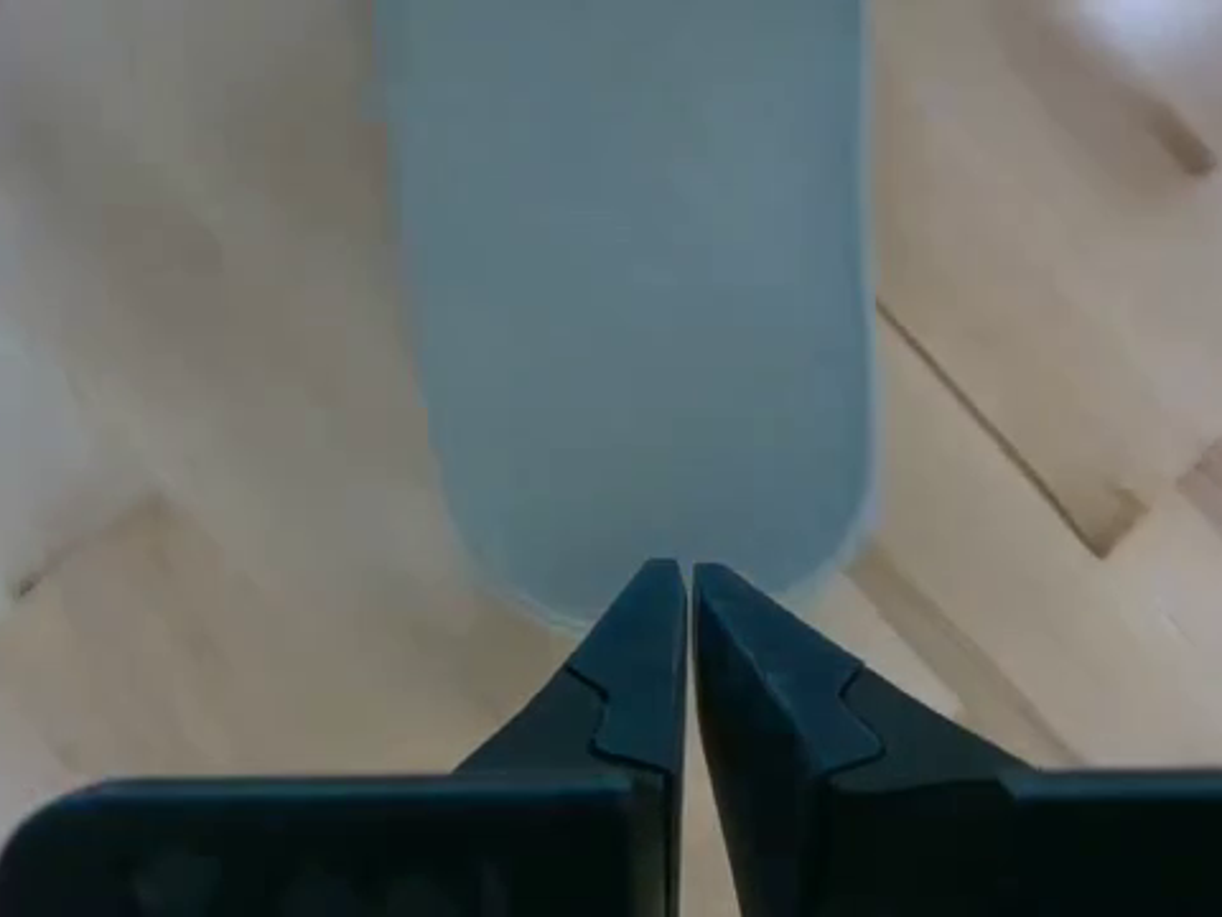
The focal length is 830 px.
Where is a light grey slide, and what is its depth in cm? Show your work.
Position in the image: (627, 131)
Edge pixels: (411, 315), (869, 301)
Span in the image = sqrt((869 - 411)^2 + (315 - 301)^2) = 458 px
Actual span: about 9.5 cm
Distance = focal length * actual span / span in the image = 830 * 9.5 / 458 = 17.2 cm
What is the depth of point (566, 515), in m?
0.164
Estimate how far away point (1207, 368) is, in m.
0.185
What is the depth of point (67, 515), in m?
0.155
